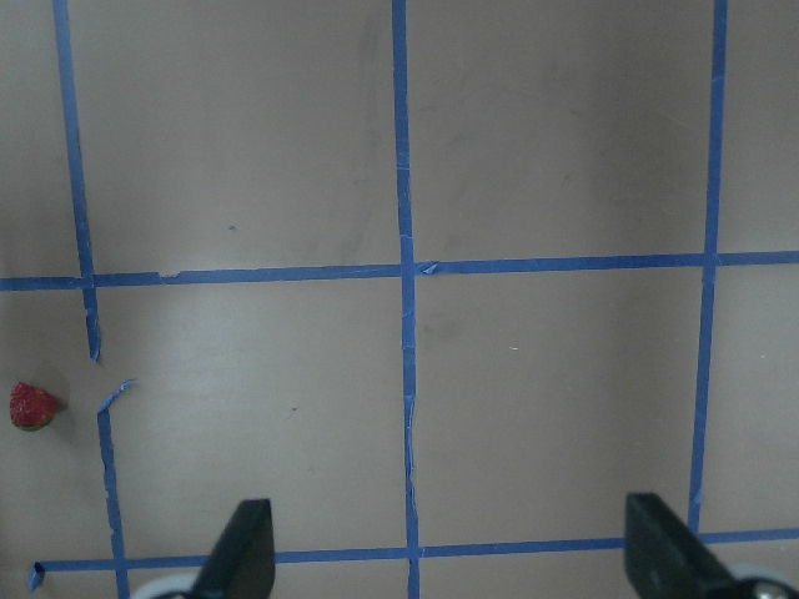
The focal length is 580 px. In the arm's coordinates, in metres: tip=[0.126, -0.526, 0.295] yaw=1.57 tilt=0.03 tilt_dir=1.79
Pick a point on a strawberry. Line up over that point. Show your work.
Strawberry: at (34, 406)
Spot straight below the gripper: (408, 339)
Gap right in the picture ≈ -0.279 m
Gap up in the picture ≈ -0.038 m
Picture right, in the arm's axes = (cos(yaw), sin(yaw)) = (cos(1.57), sin(1.57)) = (0.001, 1.000)
Picture up, in the arm's axes = (-sin(yaw), cos(yaw)) = (-1.000, 0.001)
Move = gap right · picture right + gap up · picture up = -0.279 · (0.001, 1.000) + (-0.038) · (-1.000, 0.001) = (0.038, -0.279) m
Goal = tip + move = (0.126, -0.526) + (0.038, -0.279) = (0.164, -0.805) m
Distance to move = √(0.038² + (-0.279)²) = 0.282 m
Lined up before the move (within 0.02 m)? 0.282 ≥ 0.02, so no
